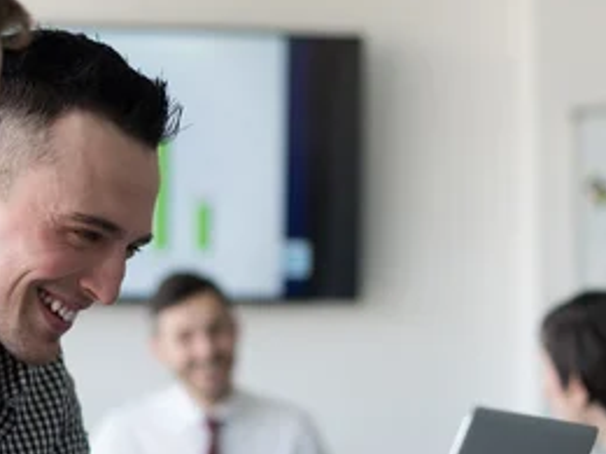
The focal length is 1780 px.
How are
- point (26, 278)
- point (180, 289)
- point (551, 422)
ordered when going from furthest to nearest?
point (180, 289) > point (26, 278) > point (551, 422)

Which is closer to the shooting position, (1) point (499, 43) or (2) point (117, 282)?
(2) point (117, 282)

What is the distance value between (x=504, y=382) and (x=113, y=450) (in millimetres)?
1307

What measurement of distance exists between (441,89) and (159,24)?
907mm

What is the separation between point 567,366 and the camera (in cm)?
387

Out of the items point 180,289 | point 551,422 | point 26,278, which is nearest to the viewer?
point 551,422

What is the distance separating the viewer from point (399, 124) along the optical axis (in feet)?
18.3

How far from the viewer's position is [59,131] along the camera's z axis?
1.91m

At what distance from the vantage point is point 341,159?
543cm

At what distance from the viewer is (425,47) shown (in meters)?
5.60

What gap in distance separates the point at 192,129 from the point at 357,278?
0.68 meters

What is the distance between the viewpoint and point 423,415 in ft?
17.9

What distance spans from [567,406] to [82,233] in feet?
7.15

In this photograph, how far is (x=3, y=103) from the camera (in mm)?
1945

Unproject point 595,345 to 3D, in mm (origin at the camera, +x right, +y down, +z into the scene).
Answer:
(633, 257, 3852)

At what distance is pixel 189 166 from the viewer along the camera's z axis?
212 inches

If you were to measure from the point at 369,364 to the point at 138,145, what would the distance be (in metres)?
3.59

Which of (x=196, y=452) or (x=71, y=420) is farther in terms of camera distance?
(x=196, y=452)

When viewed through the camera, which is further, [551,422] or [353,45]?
[353,45]

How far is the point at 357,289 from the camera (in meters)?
5.42

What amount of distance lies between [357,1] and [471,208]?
735 mm

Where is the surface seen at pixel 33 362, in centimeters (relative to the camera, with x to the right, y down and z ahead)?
(-29, 15, 193)

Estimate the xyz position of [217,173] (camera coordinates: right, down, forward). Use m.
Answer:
(-0.26, -0.16, 5.38)
